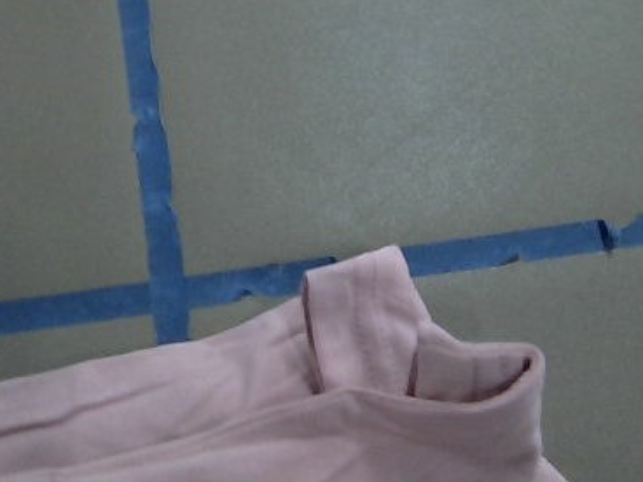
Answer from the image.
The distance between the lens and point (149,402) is twenty-one centimetres.
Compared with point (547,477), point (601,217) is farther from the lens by four centimetres.
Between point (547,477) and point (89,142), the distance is sixteen centimetres.
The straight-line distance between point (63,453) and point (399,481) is eight centimetres.
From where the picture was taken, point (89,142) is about twenty-four centimetres away.
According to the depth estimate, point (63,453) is twenty centimetres from the camera.
